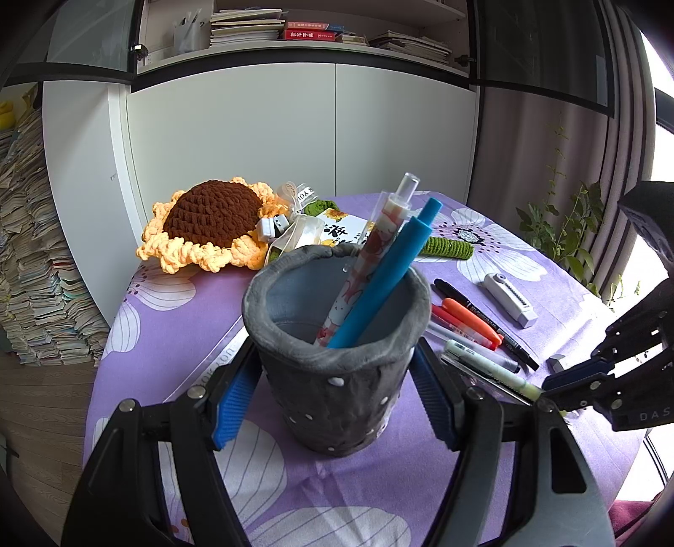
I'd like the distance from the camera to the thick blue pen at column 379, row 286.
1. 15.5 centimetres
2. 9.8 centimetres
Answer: 2.
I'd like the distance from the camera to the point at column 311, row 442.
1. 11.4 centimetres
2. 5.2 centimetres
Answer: 1.
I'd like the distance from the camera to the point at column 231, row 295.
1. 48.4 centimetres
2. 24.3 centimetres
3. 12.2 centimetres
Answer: 2.
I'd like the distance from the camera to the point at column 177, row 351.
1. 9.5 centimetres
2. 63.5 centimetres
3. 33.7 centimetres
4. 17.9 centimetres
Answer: 4.
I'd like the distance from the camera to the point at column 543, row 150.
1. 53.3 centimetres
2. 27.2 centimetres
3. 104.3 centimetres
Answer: 1.
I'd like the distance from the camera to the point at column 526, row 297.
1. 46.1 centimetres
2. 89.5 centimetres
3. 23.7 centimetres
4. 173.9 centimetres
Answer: 3.
